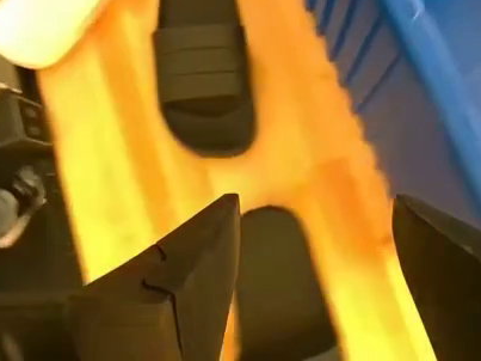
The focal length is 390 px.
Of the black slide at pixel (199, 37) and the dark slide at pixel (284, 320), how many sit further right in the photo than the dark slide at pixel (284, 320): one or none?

none

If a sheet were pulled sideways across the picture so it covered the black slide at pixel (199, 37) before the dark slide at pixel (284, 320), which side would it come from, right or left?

left

